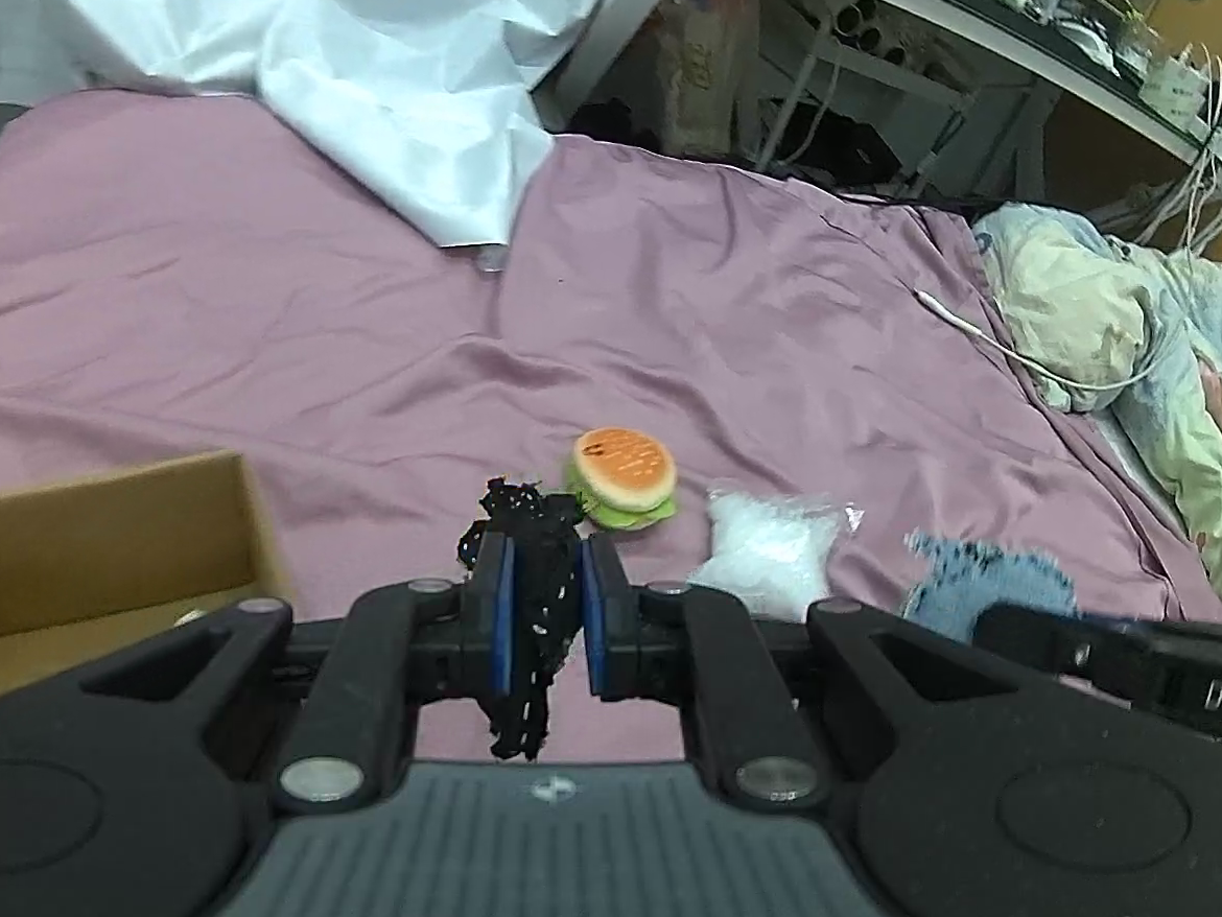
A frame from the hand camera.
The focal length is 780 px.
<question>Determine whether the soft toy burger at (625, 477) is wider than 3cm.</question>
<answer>Yep.</answer>
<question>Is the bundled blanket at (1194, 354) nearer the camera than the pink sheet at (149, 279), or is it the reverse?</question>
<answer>pink sheet</answer>
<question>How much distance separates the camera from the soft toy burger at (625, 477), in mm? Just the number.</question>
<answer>365</answer>
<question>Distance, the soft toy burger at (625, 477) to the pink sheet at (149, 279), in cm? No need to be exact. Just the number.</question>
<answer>30</answer>
